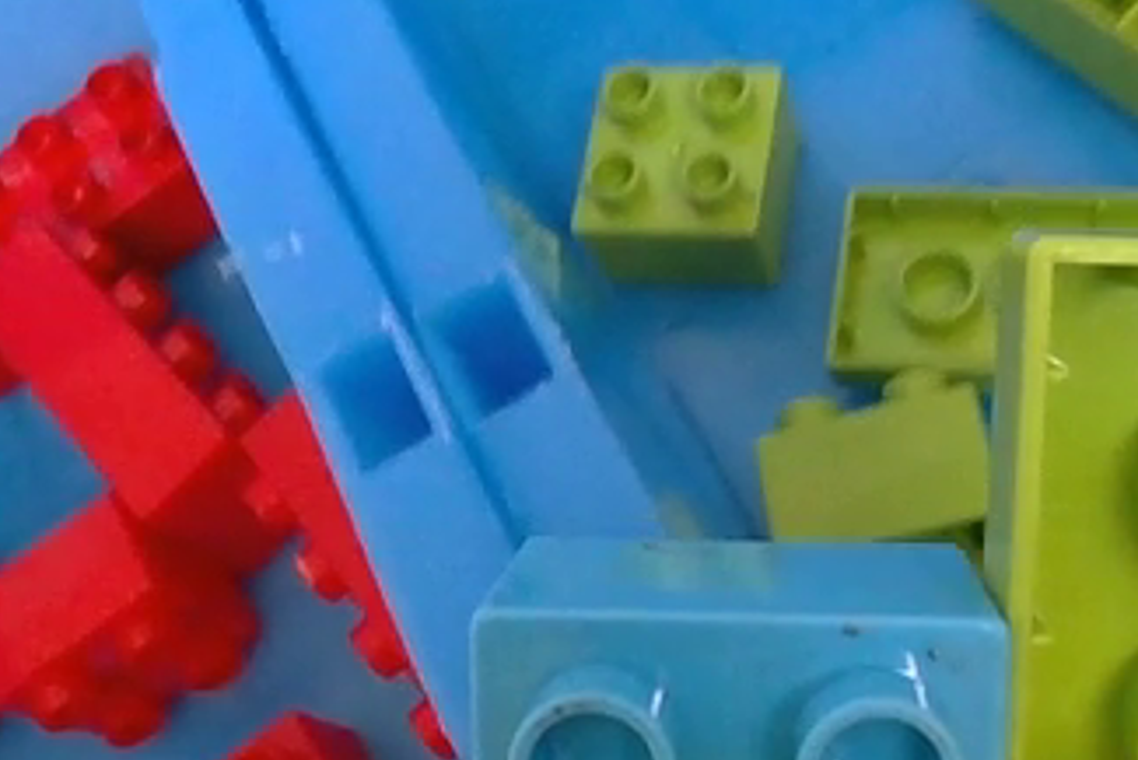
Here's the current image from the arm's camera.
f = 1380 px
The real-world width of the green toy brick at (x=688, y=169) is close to 33mm.
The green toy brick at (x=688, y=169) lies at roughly 220mm from the camera.
